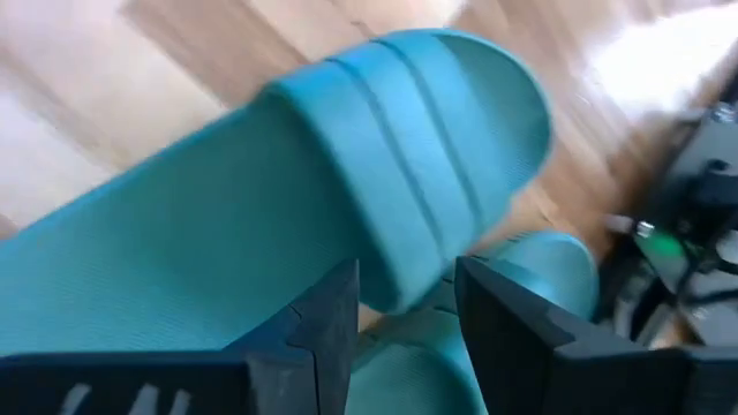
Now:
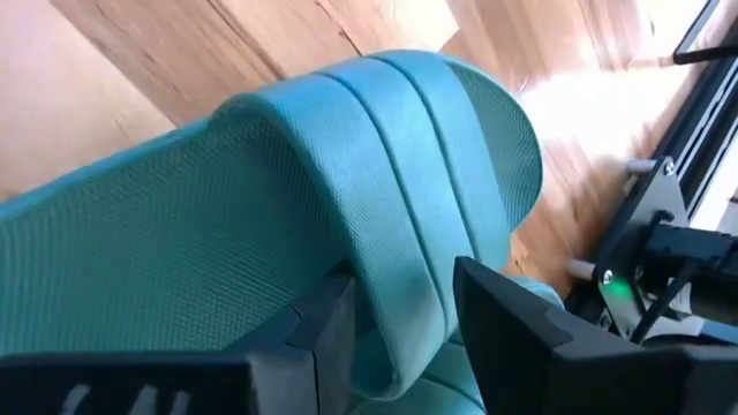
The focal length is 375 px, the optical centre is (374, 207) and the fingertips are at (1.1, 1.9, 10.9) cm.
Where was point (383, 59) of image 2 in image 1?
[384, 42]
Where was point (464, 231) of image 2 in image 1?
[461, 192]
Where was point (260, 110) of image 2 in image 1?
[282, 96]
